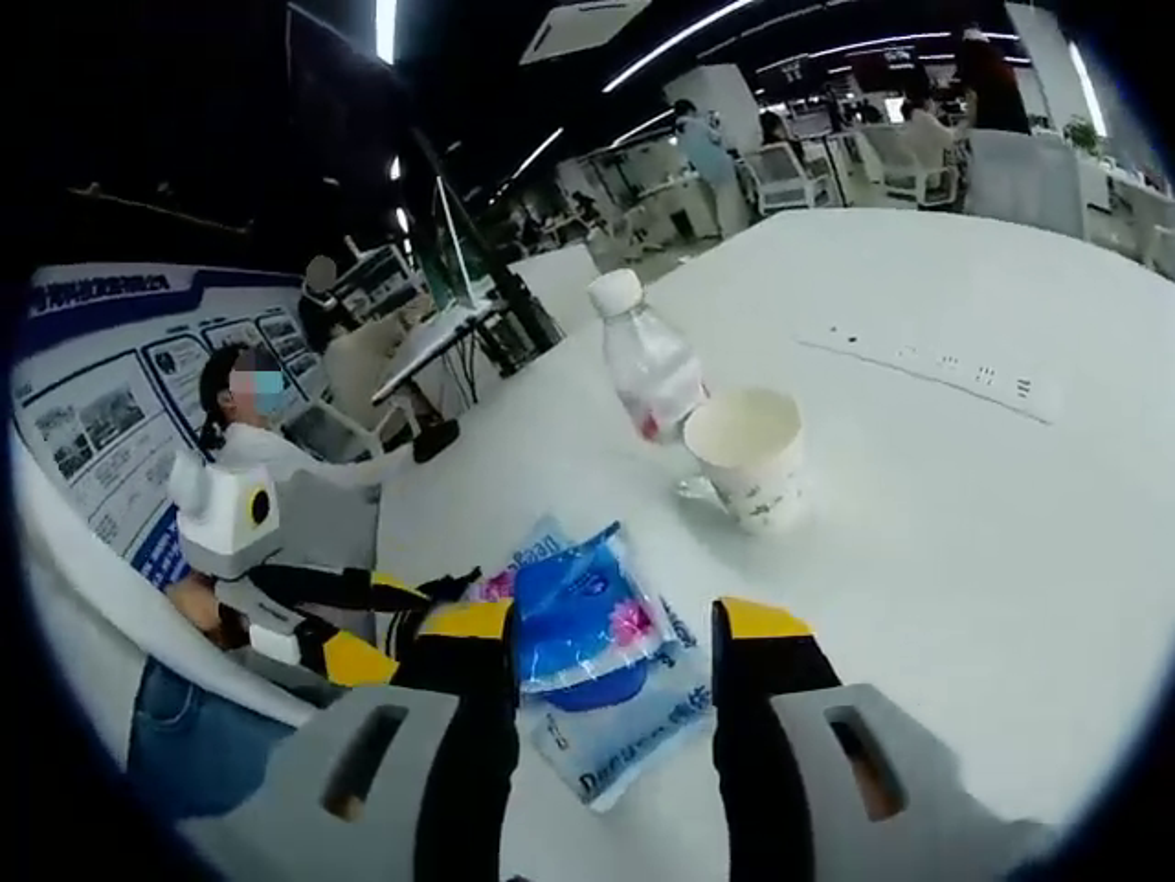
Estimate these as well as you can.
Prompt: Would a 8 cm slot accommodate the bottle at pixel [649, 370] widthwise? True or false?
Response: True.

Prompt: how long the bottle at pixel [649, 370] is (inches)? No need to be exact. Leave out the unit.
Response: 4

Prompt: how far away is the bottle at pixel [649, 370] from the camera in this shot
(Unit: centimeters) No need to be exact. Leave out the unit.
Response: 23

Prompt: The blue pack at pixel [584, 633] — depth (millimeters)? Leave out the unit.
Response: 217

